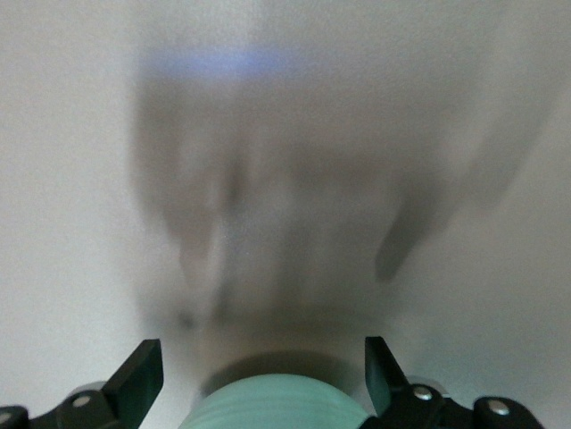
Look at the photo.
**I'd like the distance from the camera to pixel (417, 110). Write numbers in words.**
Thirteen centimetres.

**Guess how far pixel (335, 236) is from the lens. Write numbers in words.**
Sixteen centimetres.

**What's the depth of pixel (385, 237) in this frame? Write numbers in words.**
Sixteen centimetres.

